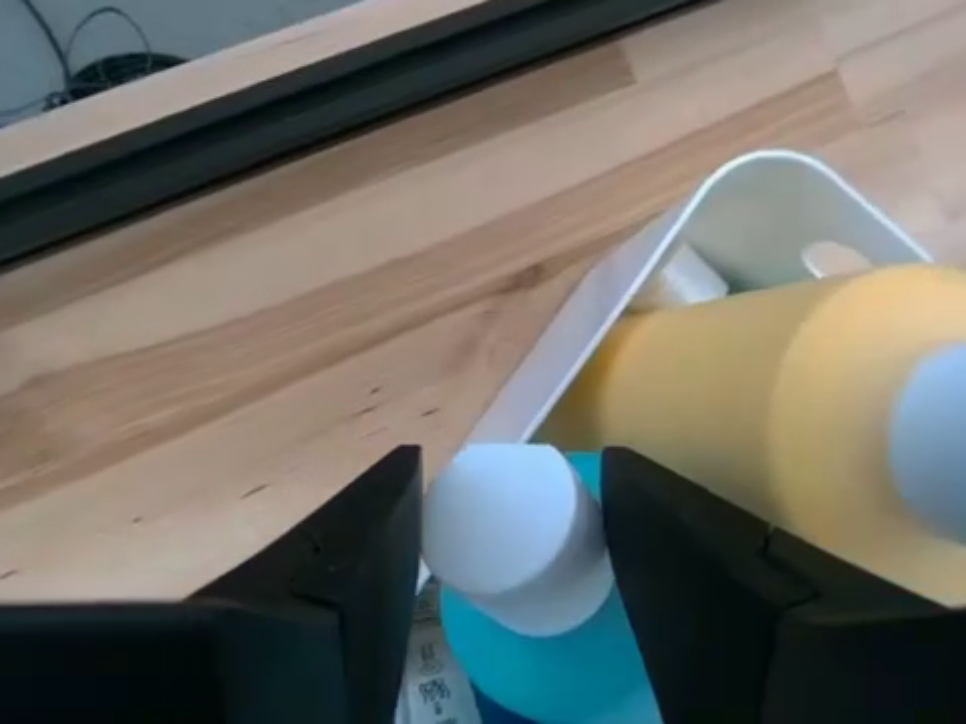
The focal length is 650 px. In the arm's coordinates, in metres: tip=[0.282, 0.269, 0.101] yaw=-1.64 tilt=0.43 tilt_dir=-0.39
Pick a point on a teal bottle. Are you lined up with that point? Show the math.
Teal bottle: at (524, 624)
Where the gripper would land: (516, 481)
Gap right in the image ~ 0.000 m
Gap up in the image ~ -0.022 m
Image right, in the arm's axes = (cos(yaw), sin(yaw)) = (cos(-1.64), sin(-1.64)) = (-0.069, -0.998)
Image up, in the arm's axes = (-sin(yaw), cos(yaw)) = (0.998, -0.069)
Move = gap right * image right + gap up * image up = 0.000 * (-0.069, -0.998) + (-0.022) * (0.998, -0.069) = (-0.022, 0.002) m
Goal = tip + move = (0.282, 0.269) + (-0.022, 0.002) = (0.260, 0.271) m
Distance to move = sqrt((-0.022)**2 + 0.002**2) = 0.022 m
Lined up (within 0.02 m)? 0.022 >= 0.02, so no
